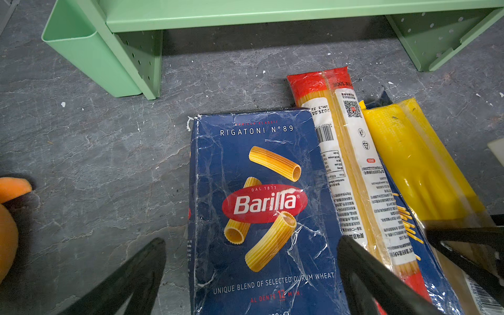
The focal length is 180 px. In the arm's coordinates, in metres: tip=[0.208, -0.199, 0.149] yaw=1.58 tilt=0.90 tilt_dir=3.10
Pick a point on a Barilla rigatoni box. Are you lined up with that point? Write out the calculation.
Barilla rigatoni box: pixel (264, 232)
Spot straight below the gripper: (245, 244)
Offset right in the picture ≈ 0.019 m
Offset up in the picture ≈ 0.011 m
Picture right, in the arm's axes = (cos(yaw), sin(yaw)) = (cos(1.58), sin(1.58)) = (-0.009, 1.000)
Picture up, in the arm's axes = (-sin(yaw), cos(yaw)) = (-1.000, -0.009)
Move = offset right * picture right + offset up * picture up = 0.019 * (-0.009, 1.000) + 0.011 * (-1.000, -0.009) = (-0.011, 0.019) m
Goal = tip + move = (0.208, -0.199) + (-0.011, 0.019) = (0.197, -0.180) m
Length of the move = sqrt((-0.011)^2 + 0.019^2) = 0.022 m
Lined up (within 0.02 m)? 0.022 >= 0.02, so no
